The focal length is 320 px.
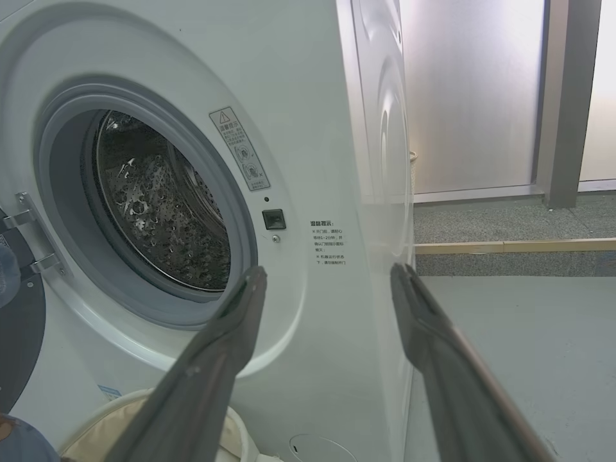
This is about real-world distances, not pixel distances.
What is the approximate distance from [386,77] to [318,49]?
16.1cm

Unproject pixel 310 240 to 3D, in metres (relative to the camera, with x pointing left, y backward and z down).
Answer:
(-0.002, -0.311, 0.010)

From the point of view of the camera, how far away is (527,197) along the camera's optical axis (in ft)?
3.67

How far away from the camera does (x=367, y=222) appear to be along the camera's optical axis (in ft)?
0.97

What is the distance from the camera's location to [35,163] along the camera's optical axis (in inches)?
16.89

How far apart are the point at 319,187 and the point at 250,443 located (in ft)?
1.17

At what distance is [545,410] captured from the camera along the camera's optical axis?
0.56 m

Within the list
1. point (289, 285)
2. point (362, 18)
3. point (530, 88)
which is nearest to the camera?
point (362, 18)

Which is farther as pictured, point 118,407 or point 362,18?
point 118,407

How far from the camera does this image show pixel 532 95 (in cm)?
105.9

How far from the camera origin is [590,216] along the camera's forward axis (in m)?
0.93

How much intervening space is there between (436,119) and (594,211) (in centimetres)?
62.4

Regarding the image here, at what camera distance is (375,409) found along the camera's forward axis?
1.285ft

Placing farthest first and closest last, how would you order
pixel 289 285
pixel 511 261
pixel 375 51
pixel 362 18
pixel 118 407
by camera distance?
pixel 511 261
pixel 118 407
pixel 289 285
pixel 375 51
pixel 362 18

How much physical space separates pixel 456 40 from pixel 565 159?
554 millimetres

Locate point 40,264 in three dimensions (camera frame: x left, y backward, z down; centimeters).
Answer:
(41.1, -49.5, 5.1)

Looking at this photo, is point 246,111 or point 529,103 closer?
point 246,111

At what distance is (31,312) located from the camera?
1.596ft

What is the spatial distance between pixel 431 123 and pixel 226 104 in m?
1.10

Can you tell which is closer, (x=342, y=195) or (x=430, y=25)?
(x=342, y=195)

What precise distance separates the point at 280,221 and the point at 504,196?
1115mm

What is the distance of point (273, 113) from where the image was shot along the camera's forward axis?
27.0 centimetres

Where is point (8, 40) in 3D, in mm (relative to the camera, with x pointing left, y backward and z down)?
(326, -336, -206)
